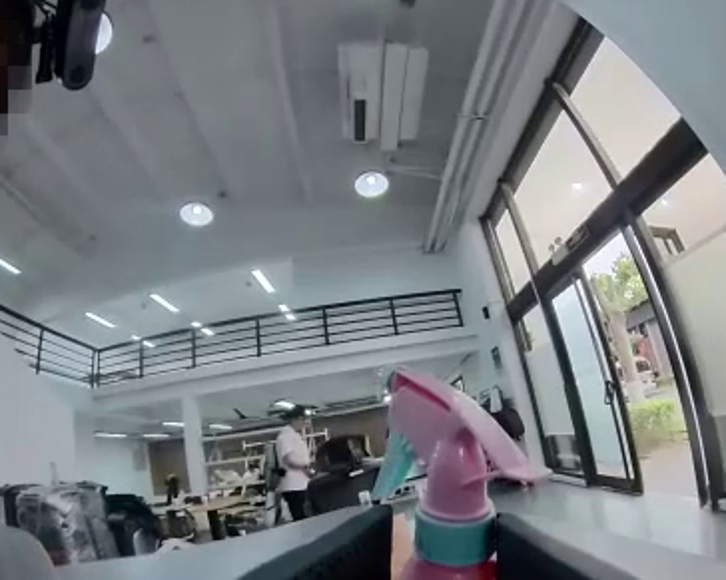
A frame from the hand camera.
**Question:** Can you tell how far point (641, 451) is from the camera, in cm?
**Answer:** 166.9 cm

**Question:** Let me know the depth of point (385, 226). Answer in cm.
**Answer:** 531.5 cm

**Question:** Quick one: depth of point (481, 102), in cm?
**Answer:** 328.4 cm

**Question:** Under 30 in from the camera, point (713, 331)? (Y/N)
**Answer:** N

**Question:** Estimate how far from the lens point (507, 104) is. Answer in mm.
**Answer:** 3198 mm

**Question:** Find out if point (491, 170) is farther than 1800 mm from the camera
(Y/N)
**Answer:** Y

